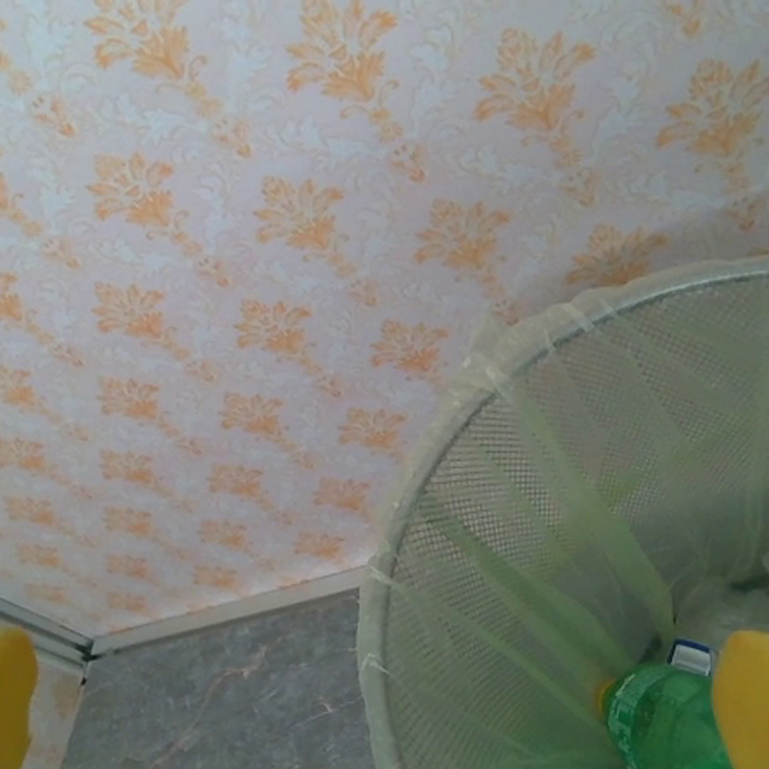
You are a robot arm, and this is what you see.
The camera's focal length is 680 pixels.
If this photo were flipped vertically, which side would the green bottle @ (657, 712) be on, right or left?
right
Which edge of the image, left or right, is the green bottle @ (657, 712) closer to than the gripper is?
right
